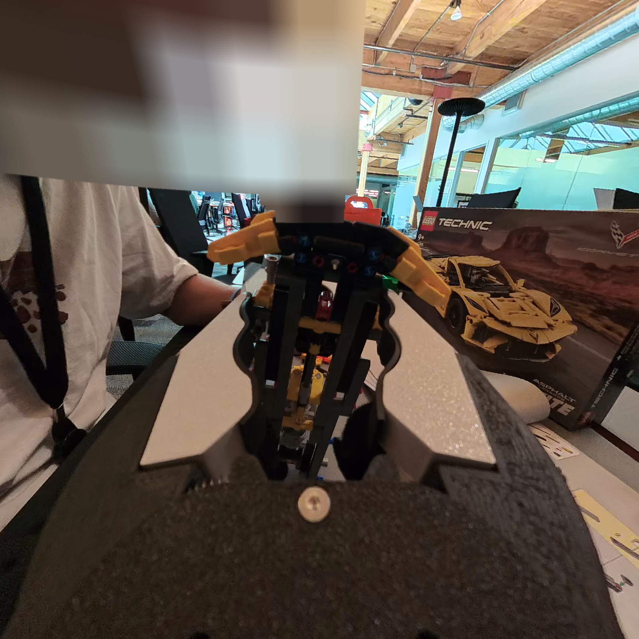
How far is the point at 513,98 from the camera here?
4.602 metres

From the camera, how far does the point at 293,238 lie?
0.117 meters

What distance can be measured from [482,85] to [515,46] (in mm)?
546

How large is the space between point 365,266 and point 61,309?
308mm

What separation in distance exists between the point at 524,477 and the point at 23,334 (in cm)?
32.6

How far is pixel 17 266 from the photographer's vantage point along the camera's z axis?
0.718ft

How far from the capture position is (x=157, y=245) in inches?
16.48

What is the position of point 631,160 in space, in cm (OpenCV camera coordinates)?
(367.4, -186.9, 316.0)

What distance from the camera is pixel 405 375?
0.269 ft

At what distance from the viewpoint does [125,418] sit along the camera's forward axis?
69mm

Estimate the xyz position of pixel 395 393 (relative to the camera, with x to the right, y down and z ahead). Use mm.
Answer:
(22, 21, 76)

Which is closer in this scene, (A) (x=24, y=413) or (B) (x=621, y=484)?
(A) (x=24, y=413)

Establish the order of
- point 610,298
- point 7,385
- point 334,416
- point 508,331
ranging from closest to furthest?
point 334,416, point 7,385, point 610,298, point 508,331

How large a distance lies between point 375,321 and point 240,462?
0.315 ft

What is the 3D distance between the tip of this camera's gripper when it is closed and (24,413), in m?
0.279

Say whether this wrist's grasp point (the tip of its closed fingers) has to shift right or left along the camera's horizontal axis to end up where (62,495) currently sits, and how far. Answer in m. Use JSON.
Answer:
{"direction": "left", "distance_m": 0.052}

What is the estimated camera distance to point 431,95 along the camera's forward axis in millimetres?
4601

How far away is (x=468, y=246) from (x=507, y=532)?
510 millimetres

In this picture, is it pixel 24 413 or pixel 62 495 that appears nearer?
pixel 62 495

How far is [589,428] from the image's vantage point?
1.156 ft

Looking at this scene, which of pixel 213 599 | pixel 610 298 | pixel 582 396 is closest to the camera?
pixel 213 599

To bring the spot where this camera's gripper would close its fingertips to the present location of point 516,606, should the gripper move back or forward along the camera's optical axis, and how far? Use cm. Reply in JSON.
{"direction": "back", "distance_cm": 11.4}

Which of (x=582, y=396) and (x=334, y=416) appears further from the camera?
(x=582, y=396)

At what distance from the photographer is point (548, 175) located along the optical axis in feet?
13.560

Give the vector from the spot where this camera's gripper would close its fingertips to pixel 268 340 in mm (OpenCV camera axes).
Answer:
(-27, 26, -7)

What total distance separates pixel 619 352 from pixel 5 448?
1.962ft

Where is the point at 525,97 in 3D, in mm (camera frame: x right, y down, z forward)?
(3329, -3587, 4335)
